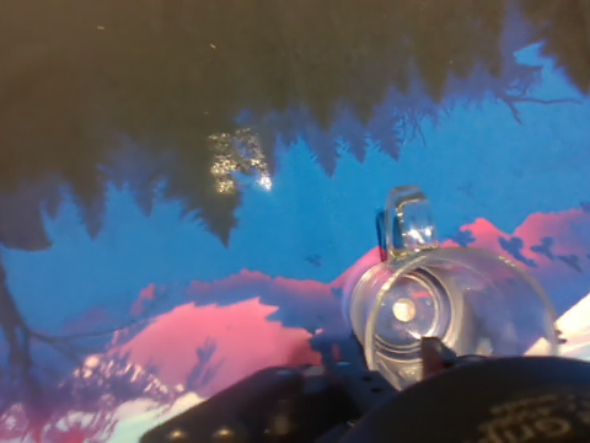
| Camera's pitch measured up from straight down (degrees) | 4 |
